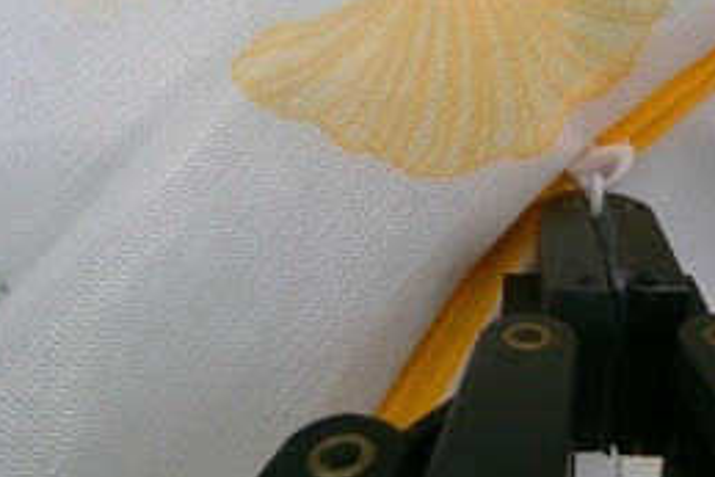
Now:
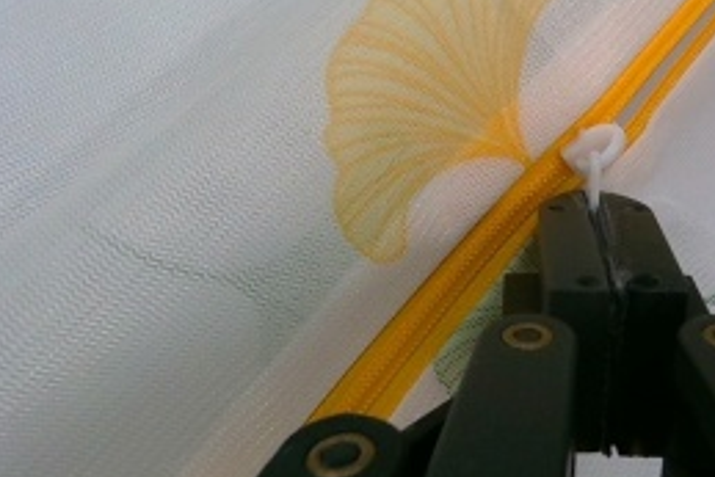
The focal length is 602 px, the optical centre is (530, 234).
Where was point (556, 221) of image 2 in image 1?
on the gripper
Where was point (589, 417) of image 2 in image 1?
on the gripper
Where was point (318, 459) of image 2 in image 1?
on the gripper
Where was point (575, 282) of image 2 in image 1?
on the gripper
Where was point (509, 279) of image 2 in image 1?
on the gripper
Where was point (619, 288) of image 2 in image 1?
on the gripper
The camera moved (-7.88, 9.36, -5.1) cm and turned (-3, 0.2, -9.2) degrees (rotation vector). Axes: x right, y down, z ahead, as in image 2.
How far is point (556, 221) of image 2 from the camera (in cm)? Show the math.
Same point in image 1: it moves with the camera, so can't triangulate
Estimated depth ≈ 10.1 cm
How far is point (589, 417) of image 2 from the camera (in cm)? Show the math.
Same point in image 1: it moves with the camera, so can't triangulate
Estimated depth ≈ 8.4 cm
